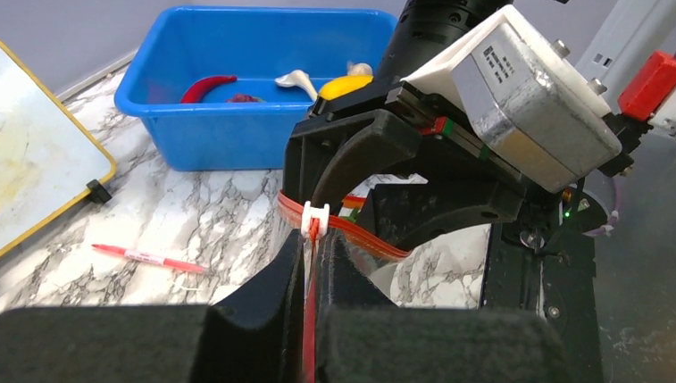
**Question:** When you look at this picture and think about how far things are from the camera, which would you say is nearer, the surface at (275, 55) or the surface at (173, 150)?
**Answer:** surface at (173, 150)

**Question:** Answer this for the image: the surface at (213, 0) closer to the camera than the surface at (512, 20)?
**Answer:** No

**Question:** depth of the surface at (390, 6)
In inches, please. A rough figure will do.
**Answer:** 30

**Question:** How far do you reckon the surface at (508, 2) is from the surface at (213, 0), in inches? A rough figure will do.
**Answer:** 34

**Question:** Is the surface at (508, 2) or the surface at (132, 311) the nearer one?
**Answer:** surface at (132, 311)

